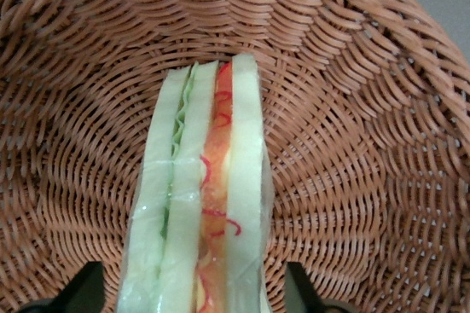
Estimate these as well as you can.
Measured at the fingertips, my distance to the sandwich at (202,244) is 5.4 centimetres.
